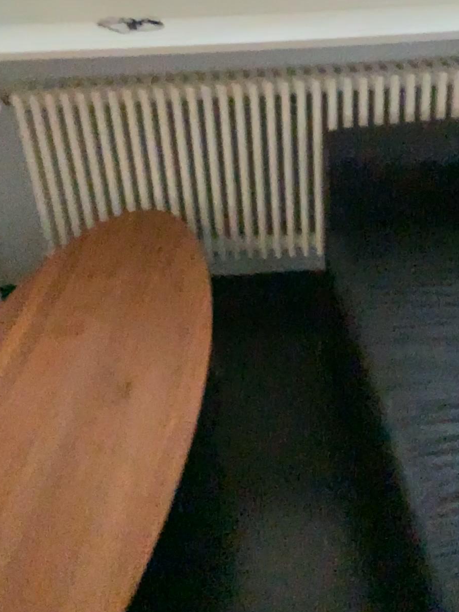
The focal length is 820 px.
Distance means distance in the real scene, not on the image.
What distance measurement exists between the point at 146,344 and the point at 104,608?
703mm

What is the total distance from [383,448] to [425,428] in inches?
14.2

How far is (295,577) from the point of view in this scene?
183cm

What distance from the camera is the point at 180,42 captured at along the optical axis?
2.31 metres

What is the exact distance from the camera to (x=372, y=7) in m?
2.40

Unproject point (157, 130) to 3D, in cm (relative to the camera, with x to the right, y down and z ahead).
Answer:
(-22, -54, 250)

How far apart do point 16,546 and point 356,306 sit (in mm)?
959

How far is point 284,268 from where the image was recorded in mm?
2754

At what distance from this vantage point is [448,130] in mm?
2256

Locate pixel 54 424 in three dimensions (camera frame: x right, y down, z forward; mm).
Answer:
(-353, 239, 1708)

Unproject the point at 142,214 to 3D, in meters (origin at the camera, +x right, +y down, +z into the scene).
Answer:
(-0.26, -0.28, 2.50)

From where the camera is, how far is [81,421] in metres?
1.71

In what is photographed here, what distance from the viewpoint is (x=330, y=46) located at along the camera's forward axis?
221cm

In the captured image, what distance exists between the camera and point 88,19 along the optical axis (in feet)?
8.14

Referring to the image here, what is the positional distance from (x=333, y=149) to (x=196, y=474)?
36.4 inches

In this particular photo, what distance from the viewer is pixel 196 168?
2.58 m
